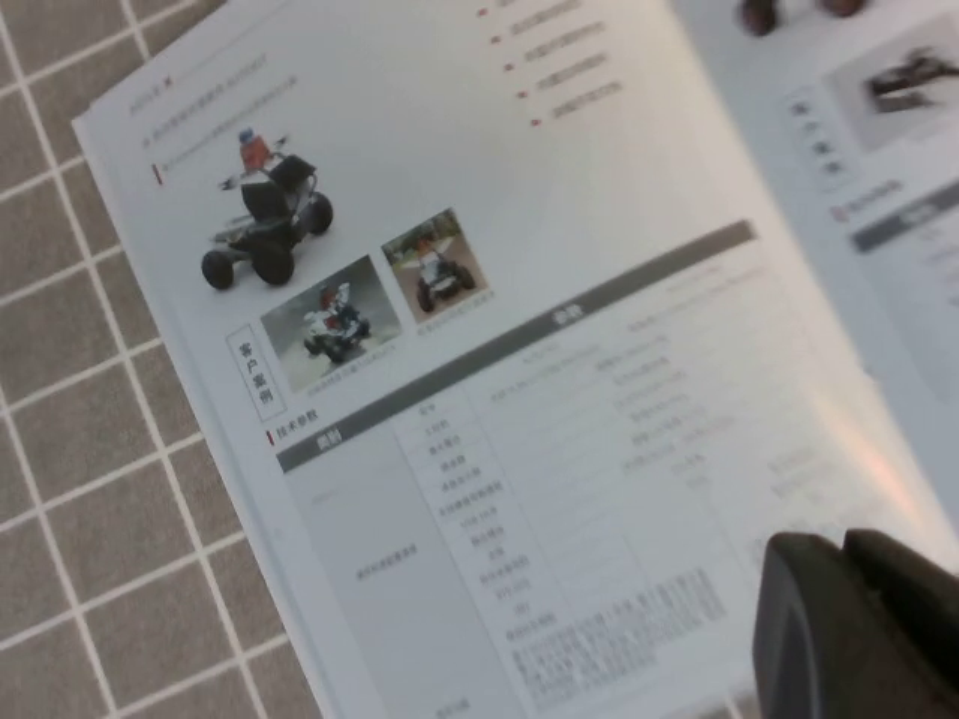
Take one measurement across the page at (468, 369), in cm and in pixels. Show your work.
Physical size: about 22.2 cm
Endpoints: (223, 474), (787, 234)
Size in the image = sqrt((787 - 223)^2 + (474 - 234)^2) = 613 px
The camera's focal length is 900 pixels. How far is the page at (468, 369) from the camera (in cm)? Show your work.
Depth = focal length * physical size / size in the image = 900 * 22.2 / 613 = 32.6 cm
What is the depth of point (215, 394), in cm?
34.6
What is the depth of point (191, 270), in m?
0.353
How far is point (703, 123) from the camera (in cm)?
32.2
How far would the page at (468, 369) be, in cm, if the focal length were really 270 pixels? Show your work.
Depth = focal length * physical size / size in the image = 270 * 22.2 / 613 = 9.8 cm
